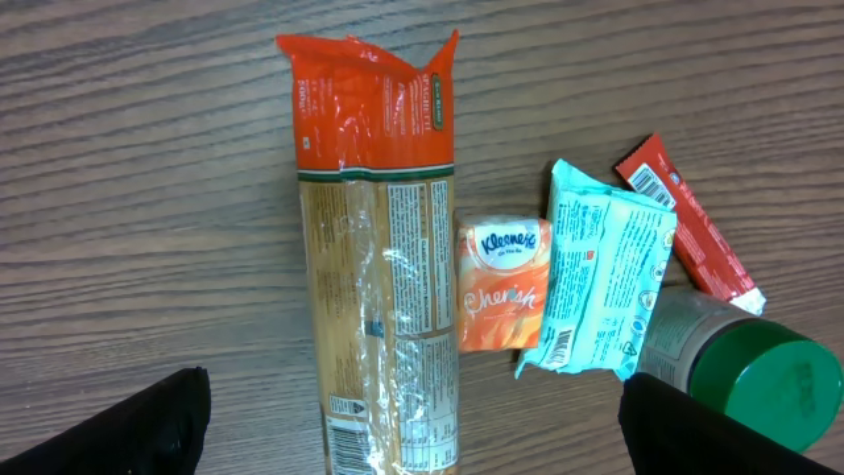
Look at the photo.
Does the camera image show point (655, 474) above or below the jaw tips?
below

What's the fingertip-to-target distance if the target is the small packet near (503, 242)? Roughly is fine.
approximately 143 millimetres

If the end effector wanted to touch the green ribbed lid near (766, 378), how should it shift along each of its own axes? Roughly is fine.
right: 162 millimetres, down: 71 millimetres and forward: 82 millimetres

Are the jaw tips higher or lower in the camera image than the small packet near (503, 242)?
lower

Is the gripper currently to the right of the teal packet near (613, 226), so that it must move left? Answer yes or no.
no

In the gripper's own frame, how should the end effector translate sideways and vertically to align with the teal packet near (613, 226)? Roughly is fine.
right: 105 millimetres and down: 20 millimetres

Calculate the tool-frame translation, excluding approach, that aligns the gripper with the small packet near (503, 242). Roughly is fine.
right: 44 millimetres and down: 26 millimetres

